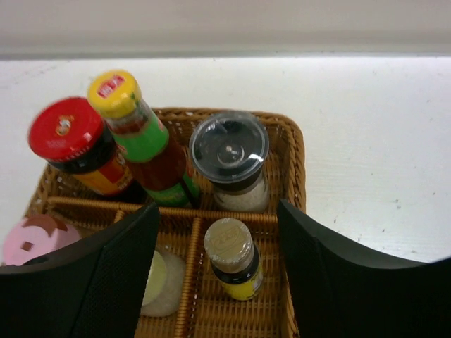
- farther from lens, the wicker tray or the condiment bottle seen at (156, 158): the wicker tray
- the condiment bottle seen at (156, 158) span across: 4.0 centimetres
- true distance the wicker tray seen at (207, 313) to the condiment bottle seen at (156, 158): 17.0 centimetres
